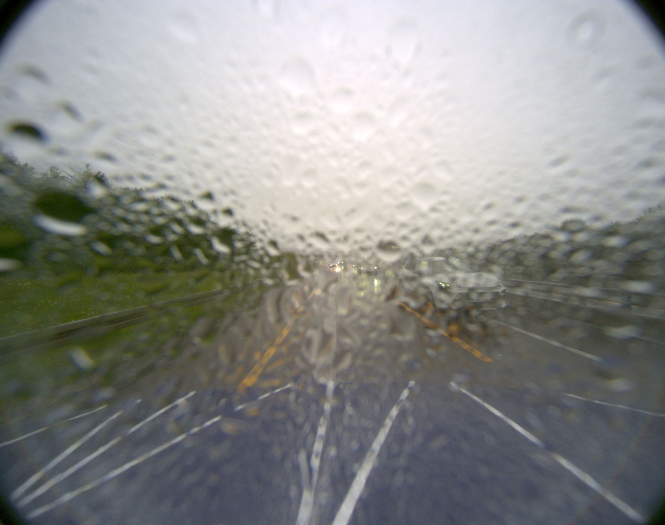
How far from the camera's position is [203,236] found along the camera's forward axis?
4047 centimetres

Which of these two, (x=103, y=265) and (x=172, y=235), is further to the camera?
(x=172, y=235)

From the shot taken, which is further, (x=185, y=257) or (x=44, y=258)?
(x=185, y=257)

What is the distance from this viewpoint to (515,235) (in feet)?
174

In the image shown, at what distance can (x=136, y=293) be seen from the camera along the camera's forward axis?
12.3 meters

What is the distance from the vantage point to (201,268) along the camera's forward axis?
125 feet

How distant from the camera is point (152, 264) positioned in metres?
31.0

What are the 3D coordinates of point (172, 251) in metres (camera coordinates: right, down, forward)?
(-24.46, -2.03, 35.48)

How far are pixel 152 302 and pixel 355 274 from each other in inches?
773

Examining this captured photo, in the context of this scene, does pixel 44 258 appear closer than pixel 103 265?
Yes

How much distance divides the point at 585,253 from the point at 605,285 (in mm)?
33355

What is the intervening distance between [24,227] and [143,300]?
21.6 m

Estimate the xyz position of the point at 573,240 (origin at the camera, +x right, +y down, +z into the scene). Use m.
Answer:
(38.13, -3.95, 37.14)

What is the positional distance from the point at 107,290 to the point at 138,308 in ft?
14.5

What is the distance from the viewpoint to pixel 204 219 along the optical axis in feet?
131

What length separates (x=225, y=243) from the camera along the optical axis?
142 ft

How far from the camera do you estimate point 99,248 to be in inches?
1019

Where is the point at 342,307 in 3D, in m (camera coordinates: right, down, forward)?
(0.31, 1.51, 8.30)

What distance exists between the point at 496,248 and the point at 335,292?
5539cm

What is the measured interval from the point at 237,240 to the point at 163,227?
14212 millimetres

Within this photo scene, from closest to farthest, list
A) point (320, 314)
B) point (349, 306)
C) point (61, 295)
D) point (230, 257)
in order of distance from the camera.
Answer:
point (320, 314), point (349, 306), point (61, 295), point (230, 257)

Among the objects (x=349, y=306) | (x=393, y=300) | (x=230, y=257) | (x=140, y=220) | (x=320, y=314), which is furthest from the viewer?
(x=230, y=257)

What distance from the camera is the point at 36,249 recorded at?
20842 millimetres
